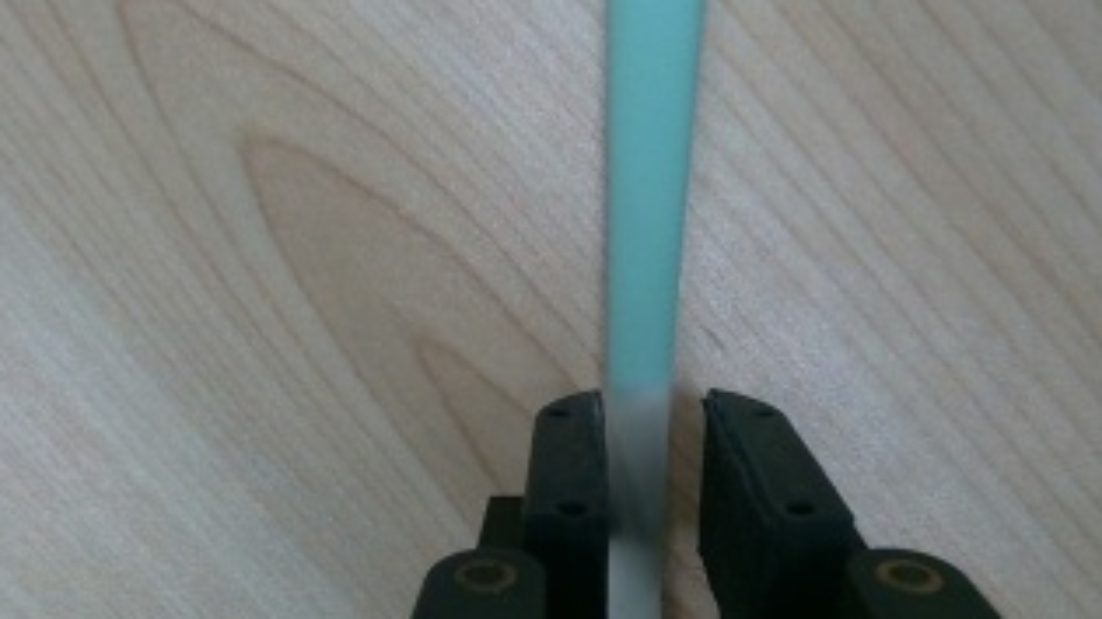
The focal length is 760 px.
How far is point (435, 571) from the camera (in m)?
0.070
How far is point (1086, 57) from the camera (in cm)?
11.5
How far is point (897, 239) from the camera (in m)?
0.116
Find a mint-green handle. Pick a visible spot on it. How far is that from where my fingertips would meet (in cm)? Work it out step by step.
Where the fingertips would meet: pixel (650, 449), depth ≈ 11.2 cm
Mint-green handle: pixel (638, 274), depth ≈ 11.4 cm
Forward = object depth - fingertip depth = 11.4 - 11.2 = 0.2 cm
Right of the fingertips ≈ -0.2 cm
Down from the fingertips ≈ -2.6 cm
Distance = sqrt(forward^2 + right^2 + down^2) = sqrt(0.2^2 + (-0.2)^2 + (-2.6)^2) = 2.6 cm
